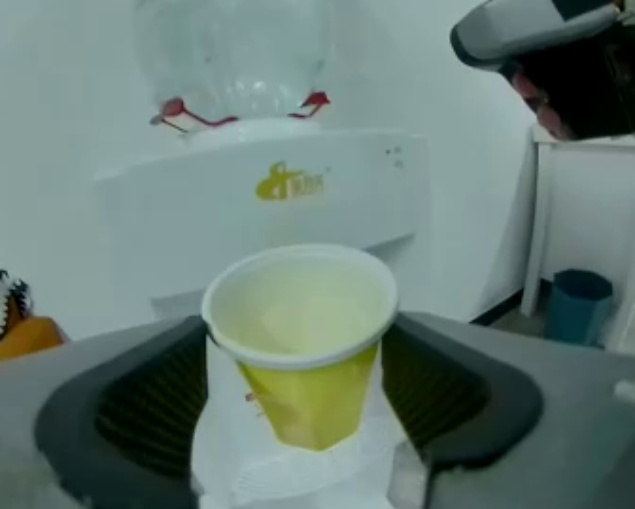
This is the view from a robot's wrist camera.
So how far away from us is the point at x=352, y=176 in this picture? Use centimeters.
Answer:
23.3
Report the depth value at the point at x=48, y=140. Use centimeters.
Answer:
36.7
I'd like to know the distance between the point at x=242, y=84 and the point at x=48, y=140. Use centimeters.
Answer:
45.5
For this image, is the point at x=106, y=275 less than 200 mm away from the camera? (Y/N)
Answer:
N
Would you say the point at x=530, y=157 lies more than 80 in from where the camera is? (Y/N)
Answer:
N
